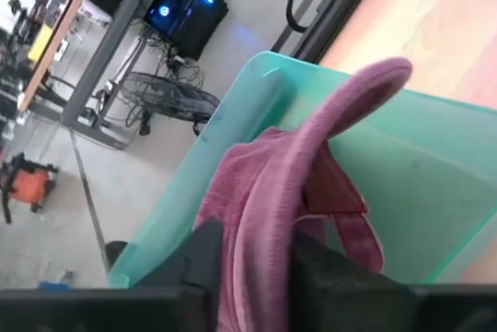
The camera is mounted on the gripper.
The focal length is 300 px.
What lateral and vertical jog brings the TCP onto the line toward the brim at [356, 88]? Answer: right 0.034 meters, then up 0.048 meters
